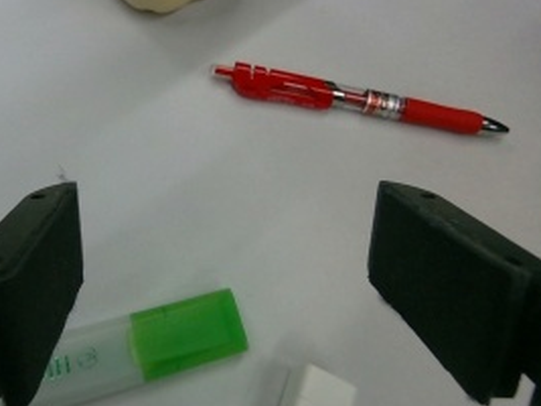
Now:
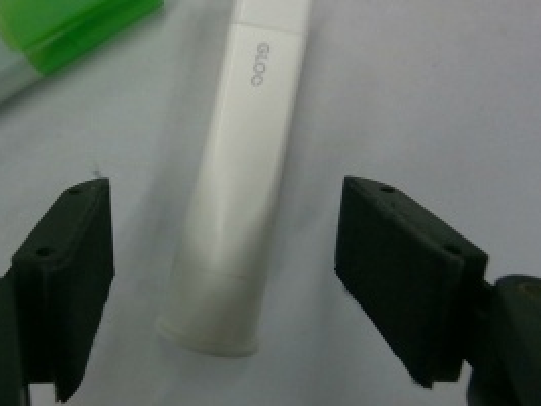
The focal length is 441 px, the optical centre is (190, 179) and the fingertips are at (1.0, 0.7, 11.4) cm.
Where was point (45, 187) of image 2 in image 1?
out of view
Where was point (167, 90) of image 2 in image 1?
out of view
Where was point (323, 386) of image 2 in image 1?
out of view
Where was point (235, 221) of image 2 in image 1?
out of view
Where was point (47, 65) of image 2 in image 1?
[153, 378]
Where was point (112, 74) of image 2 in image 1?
[193, 391]
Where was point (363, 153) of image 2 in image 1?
out of view
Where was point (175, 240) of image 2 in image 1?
out of view
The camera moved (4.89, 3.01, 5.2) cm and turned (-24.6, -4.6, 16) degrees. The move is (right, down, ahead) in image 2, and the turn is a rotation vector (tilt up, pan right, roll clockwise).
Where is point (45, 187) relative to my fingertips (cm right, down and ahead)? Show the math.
In image 1: out of view, so can't triangulate
Estimated depth ≈ 12.7 cm
Right of the camera = (x - centre x) · depth / focal length = (45 - 190) · 12.7 / 441 = -4.2 cm
Down from the camera = (y - centre y) · depth / focal length = (187 - 179) · 12.7 / 441 = 0.2 cm
From the fingertips = (right, down, depth) - fingertips = (-4.2, 0.2, 12.7) - (1.0, 0.7, 11.4) = (-5.2, -0.5, 1.3) cm
Would the fingertips close on that exact spot? no
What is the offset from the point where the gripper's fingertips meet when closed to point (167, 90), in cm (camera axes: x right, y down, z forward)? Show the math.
In image 1: out of view, so can't triangulate
Estimated depth ≈ 12.6 cm
Right of the camera = (x - centre x) · depth / focal length = (167 - 190) · 12.6 / 441 = -0.7 cm
Down from the camera = (y - centre y) · depth / focal length = (90 - 179) · 12.6 / 441 = -2.5 cm
From the fingertips = (right, down, depth) - fingertips = (-0.7, -2.5, 12.6) - (1.0, 0.7, 11.4) = (-1.7, -3.2, 1.2) cm
Would the fingertips close on that exact spot? no
